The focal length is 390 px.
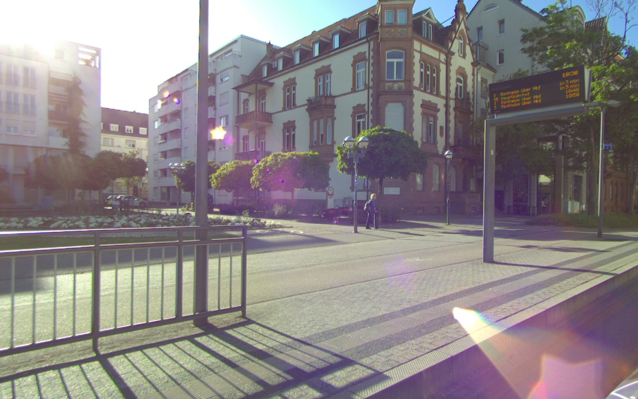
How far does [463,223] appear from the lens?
2132cm

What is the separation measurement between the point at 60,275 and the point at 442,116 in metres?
31.0

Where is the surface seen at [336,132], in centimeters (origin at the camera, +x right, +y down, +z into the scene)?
(146, -552, 3353)

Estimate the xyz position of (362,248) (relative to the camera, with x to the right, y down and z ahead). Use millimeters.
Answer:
(1187, 1297, 10895)

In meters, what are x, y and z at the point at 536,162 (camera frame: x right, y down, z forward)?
(17.78, -2.90, 32.60)

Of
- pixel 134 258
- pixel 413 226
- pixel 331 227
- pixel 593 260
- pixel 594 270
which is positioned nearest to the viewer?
pixel 594 270

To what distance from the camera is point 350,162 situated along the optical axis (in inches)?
825

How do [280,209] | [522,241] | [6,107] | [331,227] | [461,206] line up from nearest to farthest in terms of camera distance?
[522,241]
[331,227]
[280,209]
[461,206]
[6,107]

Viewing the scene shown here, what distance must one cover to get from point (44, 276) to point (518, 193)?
39241 millimetres

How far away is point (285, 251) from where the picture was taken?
424 inches

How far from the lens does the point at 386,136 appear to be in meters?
20.6

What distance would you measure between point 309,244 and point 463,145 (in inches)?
982

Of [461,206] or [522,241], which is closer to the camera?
[522,241]

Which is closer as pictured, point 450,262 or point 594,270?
point 594,270

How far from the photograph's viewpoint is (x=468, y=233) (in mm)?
15344

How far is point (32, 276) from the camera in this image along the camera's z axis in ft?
24.1

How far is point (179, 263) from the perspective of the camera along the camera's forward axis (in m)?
8.67

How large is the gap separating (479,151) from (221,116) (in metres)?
30.7

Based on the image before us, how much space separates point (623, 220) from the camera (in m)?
22.1

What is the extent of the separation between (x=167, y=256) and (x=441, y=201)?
2721 cm

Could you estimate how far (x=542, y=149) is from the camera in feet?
102

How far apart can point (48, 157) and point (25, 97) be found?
38.0 ft

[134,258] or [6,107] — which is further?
[6,107]
